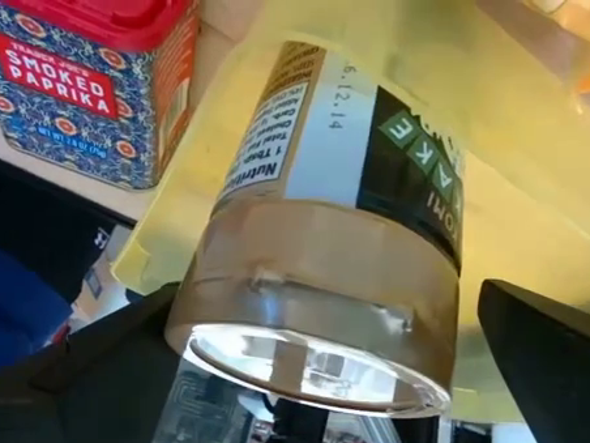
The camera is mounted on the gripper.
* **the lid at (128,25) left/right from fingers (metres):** 0.056 to the left
